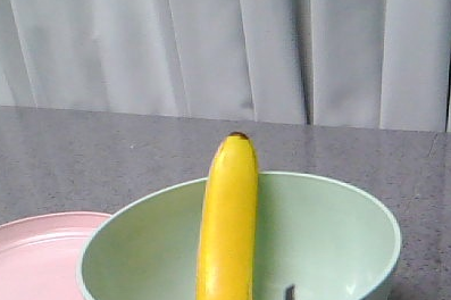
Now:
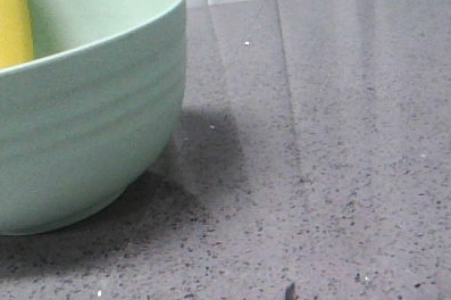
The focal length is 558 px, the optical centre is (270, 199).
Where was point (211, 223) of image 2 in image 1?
out of view
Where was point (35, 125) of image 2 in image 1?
out of view
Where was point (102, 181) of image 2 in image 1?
out of view
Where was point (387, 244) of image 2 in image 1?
out of view
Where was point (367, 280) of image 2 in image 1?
out of view
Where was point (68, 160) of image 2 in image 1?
out of view
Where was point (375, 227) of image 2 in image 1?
out of view
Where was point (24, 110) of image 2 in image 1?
out of view
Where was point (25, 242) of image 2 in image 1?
out of view
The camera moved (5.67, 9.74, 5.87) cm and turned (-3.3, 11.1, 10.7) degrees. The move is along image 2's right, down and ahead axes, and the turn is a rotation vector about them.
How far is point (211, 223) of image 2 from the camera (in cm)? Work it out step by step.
Match in image 1: out of view, so can't triangulate
Depth by eye ≈ 28.0 cm
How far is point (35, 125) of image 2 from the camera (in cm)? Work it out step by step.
Match in image 1: out of view, so can't triangulate
Depth by eye ≈ 22.1 cm
